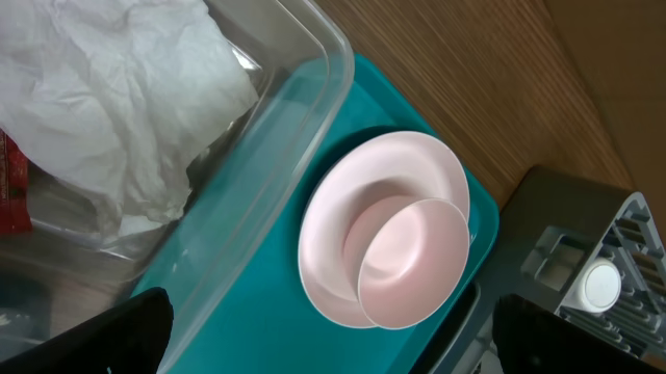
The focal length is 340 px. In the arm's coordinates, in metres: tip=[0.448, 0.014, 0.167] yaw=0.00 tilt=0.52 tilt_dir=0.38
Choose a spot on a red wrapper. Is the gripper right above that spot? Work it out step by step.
Red wrapper: pixel (17, 187)
Spot straight below the gripper: (221, 180)
Error right in the picture: about -0.100 m
Error up in the picture: about 0.014 m, ignoring height (the point only appears below the landing spot because of the viewpoint)
Picture right, in the arm's axes = (cos(yaw), sin(yaw)) = (cos(0.00), sin(0.00)) = (1.000, 0.000)
Picture up, in the arm's axes = (-sin(yaw), cos(yaw)) = (0.000, 1.000)
Move = error right * picture right + error up * picture up = -0.100 * (1.000, 0.000) + 0.014 * (0.000, 1.000) = (-0.100, 0.014) m
New position = tip + move = (0.448, 0.014) + (-0.100, 0.014) = (0.348, 0.028) m
Distance to move = sqrt((-0.100)^2 + 0.014^2) = 0.101 m
Lined up (within 0.02 m)? 0.101 >= 0.02, so no
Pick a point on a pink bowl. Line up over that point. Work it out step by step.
Pink bowl: pixel (406, 252)
Spot straight below the gripper: (221, 180)
Error right in the picture: about 0.172 m
Error up in the picture: about -0.096 m
Picture right, in the arm's axes = (cos(yaw), sin(yaw)) = (cos(0.00), sin(0.00)) = (1.000, 0.000)
Picture up, in the arm's axes = (-sin(yaw), cos(yaw)) = (0.000, 1.000)
Move = error right * picture right + error up * picture up = 0.172 * (1.000, 0.000) + (-0.096) * (0.000, 1.000) = (0.172, -0.096) m
New position = tip + move = (0.448, 0.014) + (0.172, -0.096) = (0.620, -0.082) m
Distance to move = sqrt(0.172^2 + (-0.096)^2) = 0.197 m
Lined up to begin with (within 0.02 m)? 0.197 >= 0.02, so no
